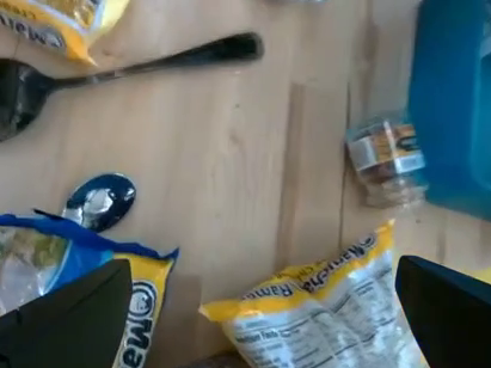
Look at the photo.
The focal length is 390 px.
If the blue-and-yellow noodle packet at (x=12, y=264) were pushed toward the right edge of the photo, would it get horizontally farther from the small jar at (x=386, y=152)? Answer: no
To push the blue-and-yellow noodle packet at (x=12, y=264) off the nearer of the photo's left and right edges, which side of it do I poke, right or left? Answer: right
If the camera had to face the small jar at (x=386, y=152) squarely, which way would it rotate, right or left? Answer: right
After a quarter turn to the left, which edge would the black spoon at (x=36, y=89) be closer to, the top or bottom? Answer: bottom
